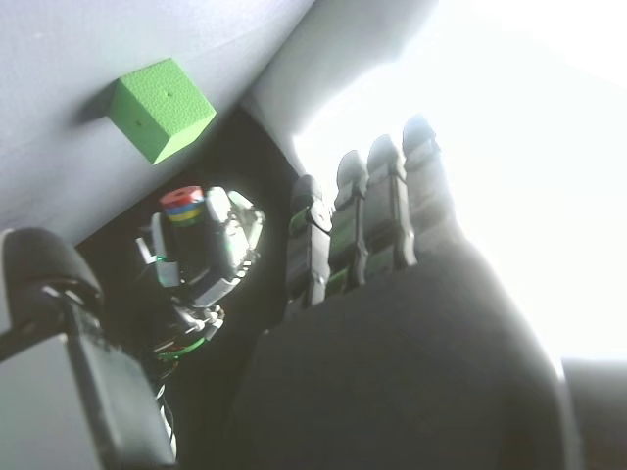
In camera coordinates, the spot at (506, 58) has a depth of 0.40 meters.
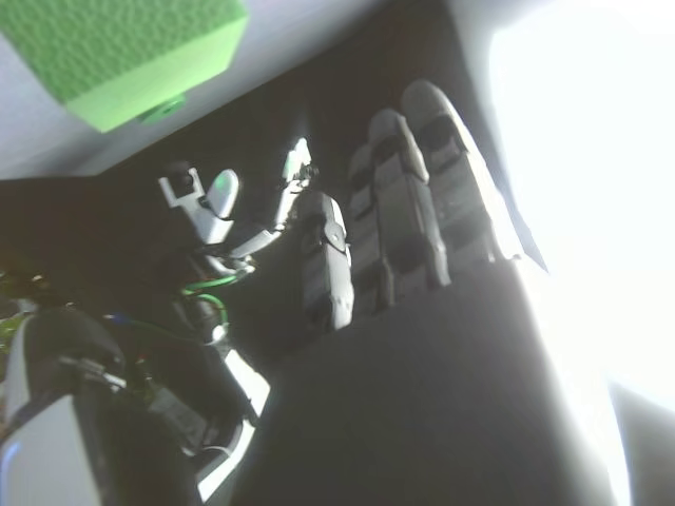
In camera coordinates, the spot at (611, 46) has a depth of 0.39 meters.
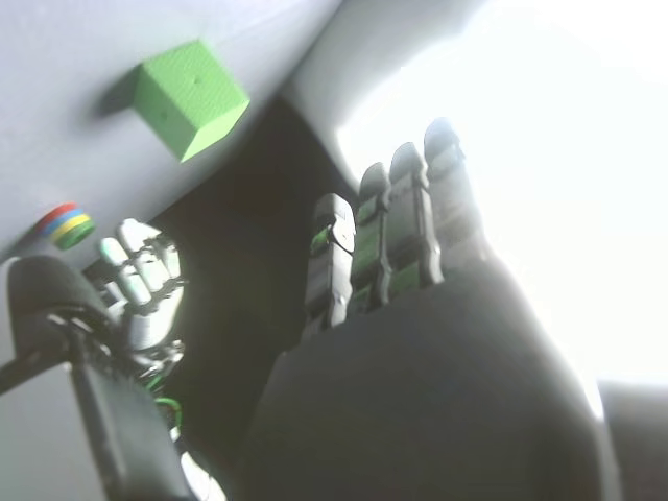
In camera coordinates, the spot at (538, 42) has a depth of 0.39 meters.
